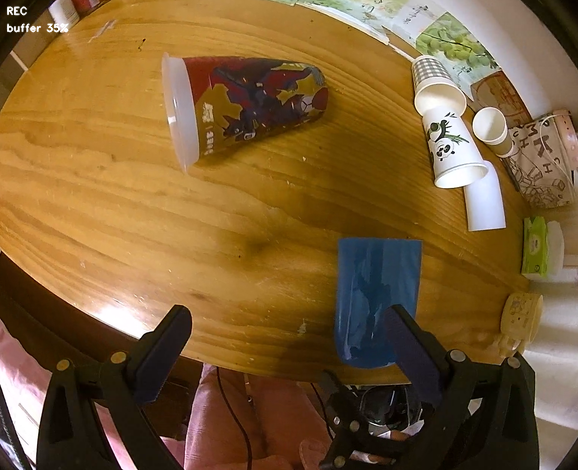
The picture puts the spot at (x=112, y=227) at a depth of 6 in.
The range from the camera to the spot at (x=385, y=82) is 9 in.
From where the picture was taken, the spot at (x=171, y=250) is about 7 in away.
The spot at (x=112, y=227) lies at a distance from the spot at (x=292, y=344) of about 7 in.
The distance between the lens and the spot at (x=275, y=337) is 7 in.
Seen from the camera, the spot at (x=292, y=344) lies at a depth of 7 in.
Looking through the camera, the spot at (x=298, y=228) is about 8 in away.
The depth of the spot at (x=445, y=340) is 9 in.
